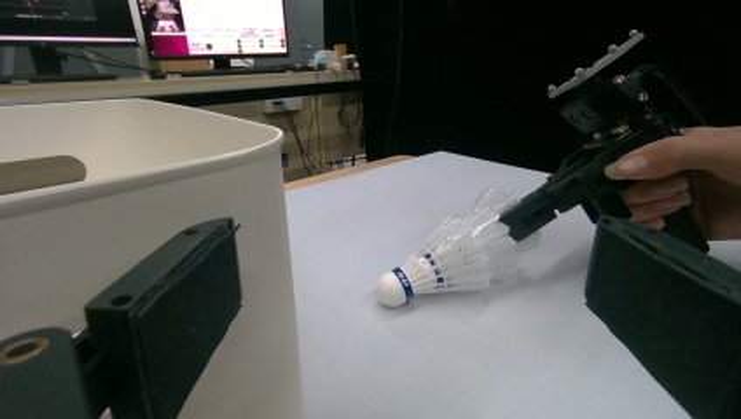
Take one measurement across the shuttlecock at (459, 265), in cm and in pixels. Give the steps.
True size ≈ 5.4 cm
Edge pixels: (435, 230), (476, 289)
Size in pixels = √((476 − 435)² + (289 − 230)²) = 72 px
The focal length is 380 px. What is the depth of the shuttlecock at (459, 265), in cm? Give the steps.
Depth = focal length × true size / size in pixels = 380 × 5.4 / 72 = 28.5 cm
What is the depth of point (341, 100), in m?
1.739
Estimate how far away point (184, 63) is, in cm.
172.8
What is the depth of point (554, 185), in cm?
27.8
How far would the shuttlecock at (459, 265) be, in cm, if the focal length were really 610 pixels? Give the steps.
Depth = focal length × true size / size in pixels = 610 × 5.4 / 72 = 45.8 cm
